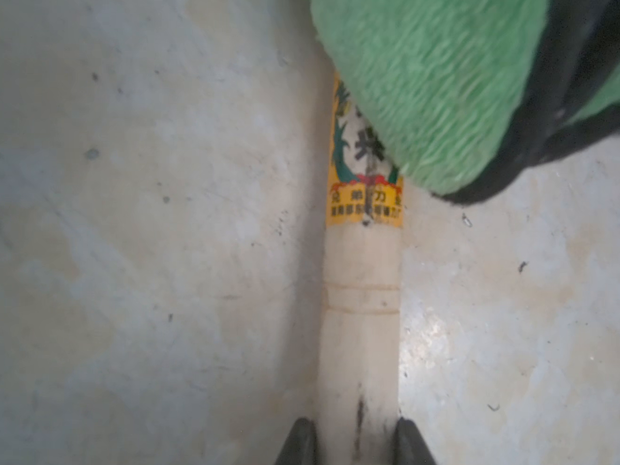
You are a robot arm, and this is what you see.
How far from the camera would you say the surface at x=116, y=30 is? I need it in mm. Reply in plain English.
Answer:
The distance between the lens and the surface at x=116, y=30 is 94 mm.
How far from the camera would you say the surface at x=505, y=318 is? I need it in mm. Reply in plain English.
Answer:
The distance between the lens and the surface at x=505, y=318 is 112 mm.
How far from the camera would you say the surface at x=298, y=154 is? I need it in mm. Reply in plain English.
Answer:
The distance between the lens and the surface at x=298, y=154 is 101 mm.
How far from the camera would you say the surface at x=462, y=180 is? I need it in mm. Reply in plain English.
Answer:
The distance between the lens and the surface at x=462, y=180 is 67 mm.
How far from the camera would you say the surface at x=10, y=213 is? I need it in mm. Reply in plain English.
Answer:
The distance between the lens and the surface at x=10, y=213 is 86 mm.
How far from the camera would you say the surface at x=389, y=67 is? I need it in mm. Reply in plain English.
Answer:
The distance between the lens and the surface at x=389, y=67 is 64 mm.
Report the depth value at the surface at x=234, y=57. I need it in mm. Reply in plain English.
Answer:
The surface at x=234, y=57 has a depth from the camera of 99 mm.
How far is the surface at x=10, y=213 to the surface at x=505, y=318? I need it in mm. Reply in plain English.
Answer:
Straight-line distance, the surface at x=10, y=213 to the surface at x=505, y=318: 154 mm.
